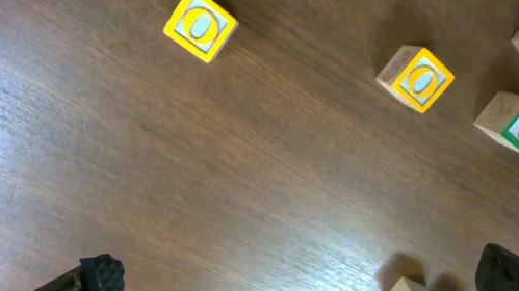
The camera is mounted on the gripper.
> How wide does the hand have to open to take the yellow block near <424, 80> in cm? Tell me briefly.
Close to 3.0 centimeters.
